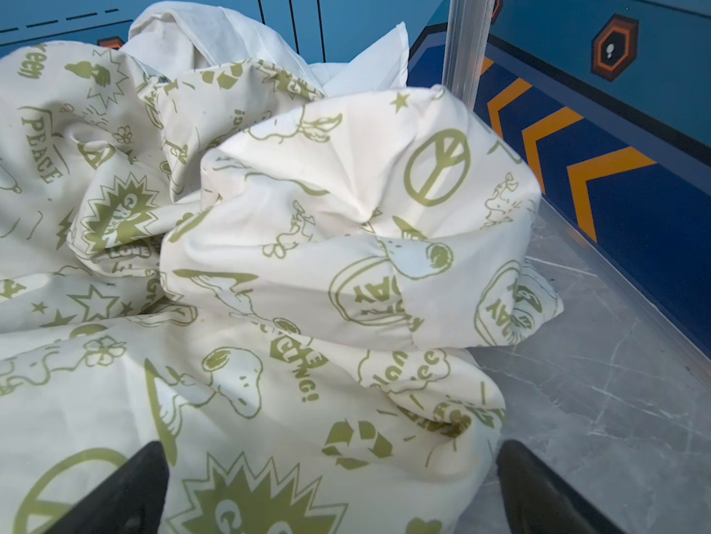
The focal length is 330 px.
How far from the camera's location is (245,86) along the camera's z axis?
0.741ft

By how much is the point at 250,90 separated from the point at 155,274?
14.1cm

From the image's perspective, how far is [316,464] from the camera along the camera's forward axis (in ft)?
0.412

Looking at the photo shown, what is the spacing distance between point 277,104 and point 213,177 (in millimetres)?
136

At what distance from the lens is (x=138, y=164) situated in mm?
235

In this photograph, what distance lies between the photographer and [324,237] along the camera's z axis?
12.6 cm

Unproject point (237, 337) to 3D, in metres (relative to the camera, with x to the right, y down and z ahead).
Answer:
(-0.060, 0.033, 0.163)

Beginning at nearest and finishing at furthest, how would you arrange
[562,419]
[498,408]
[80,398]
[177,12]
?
[80,398]
[498,408]
[562,419]
[177,12]

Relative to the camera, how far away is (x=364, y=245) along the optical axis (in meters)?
0.121

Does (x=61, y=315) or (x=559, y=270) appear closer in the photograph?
(x=61, y=315)

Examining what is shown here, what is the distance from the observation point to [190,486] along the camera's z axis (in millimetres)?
112

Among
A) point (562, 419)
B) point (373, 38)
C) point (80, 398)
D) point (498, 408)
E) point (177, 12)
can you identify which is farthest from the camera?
point (373, 38)

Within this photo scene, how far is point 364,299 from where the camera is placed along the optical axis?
11.8cm

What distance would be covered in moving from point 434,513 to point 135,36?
36.3 centimetres

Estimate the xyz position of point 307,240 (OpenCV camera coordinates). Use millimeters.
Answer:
(-18, -9, 121)

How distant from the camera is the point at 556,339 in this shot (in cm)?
24.4

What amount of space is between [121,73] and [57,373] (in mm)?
193

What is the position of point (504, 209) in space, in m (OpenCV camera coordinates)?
(0.072, -0.027, 0.170)

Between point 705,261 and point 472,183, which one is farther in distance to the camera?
point 705,261

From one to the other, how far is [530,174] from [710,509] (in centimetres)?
18.2

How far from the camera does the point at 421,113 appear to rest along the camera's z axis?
132 millimetres

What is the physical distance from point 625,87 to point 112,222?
0.418m

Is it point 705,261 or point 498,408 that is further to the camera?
point 705,261
